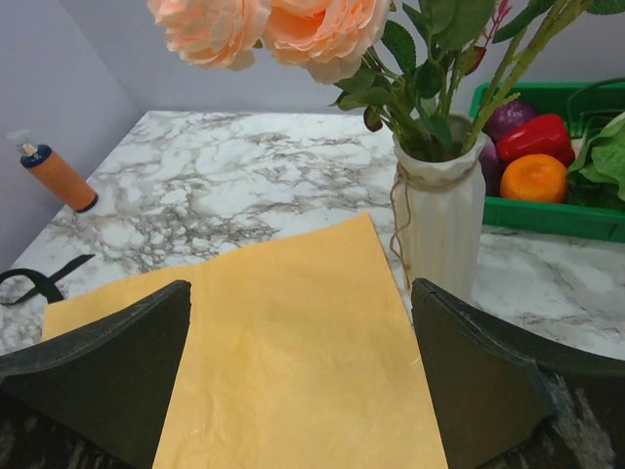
In reality, the small orange bottle @ (40, 158) is 54 mm wide.
The black ribbon strip @ (44, 287) has a depth from the camera of 659 mm.
From the lens, the small orange bottle @ (40, 158) is about 667 mm away.
